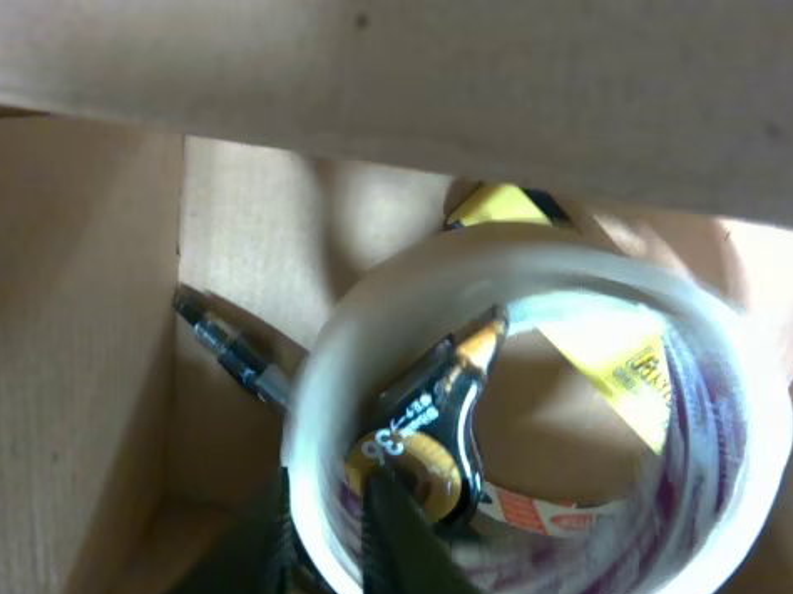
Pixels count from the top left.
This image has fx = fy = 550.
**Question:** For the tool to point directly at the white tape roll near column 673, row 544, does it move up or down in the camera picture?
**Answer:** Down, as the camera sees it.

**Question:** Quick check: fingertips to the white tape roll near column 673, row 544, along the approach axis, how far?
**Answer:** About 1.0 in.

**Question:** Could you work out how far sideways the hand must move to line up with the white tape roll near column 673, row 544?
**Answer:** Around 3.6 in right.

